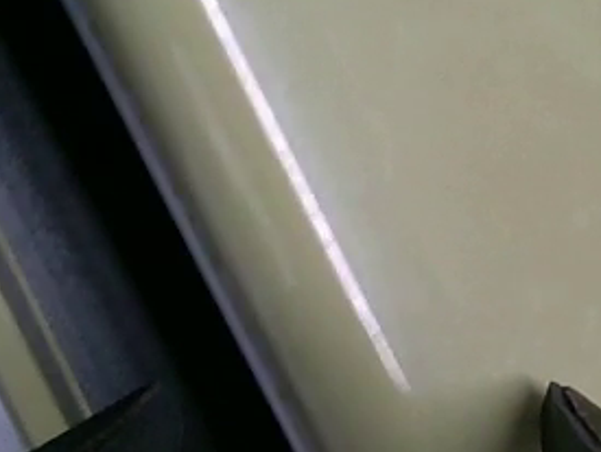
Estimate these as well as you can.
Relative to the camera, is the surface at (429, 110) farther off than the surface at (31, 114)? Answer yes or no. No
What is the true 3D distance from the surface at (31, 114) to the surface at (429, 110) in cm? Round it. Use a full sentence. Measured point to point, the surface at (31, 114) and the surface at (429, 110) are 21 centimeters apart.
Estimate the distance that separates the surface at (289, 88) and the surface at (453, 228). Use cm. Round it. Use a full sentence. The 3D distance between the surface at (289, 88) and the surface at (453, 228) comes to 4 centimeters.
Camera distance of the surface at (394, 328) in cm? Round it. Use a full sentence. The z-distance from the camera to the surface at (394, 328) is 14 centimeters.
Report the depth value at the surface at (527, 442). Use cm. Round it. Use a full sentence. In this image, the depth of the surface at (527, 442) is roughly 15 centimeters.
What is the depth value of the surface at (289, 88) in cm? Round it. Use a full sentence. The surface at (289, 88) appears at a camera distance of 15 centimeters.
